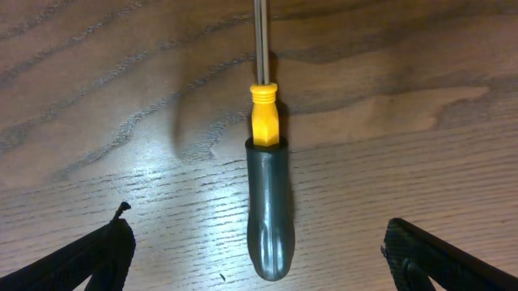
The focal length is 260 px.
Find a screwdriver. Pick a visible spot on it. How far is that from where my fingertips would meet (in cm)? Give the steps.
Where the fingertips would meet: at (255, 240), depth ≈ 9.5 cm
Screwdriver: at (270, 231), depth ≈ 11.9 cm
Forward = object depth - fingertip depth = 11.9 - 9.5 = 2.4 cm
Right of the fingertips ≈ 0.7 cm
Down from the fingertips ≈ 0.5 cm
Distance = √(forward² + right² + down²) = √(2.4² + 0.7² + 0.5²) = 2.5 cm
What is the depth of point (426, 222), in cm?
14.3
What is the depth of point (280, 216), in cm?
11.6
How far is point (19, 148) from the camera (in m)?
0.116
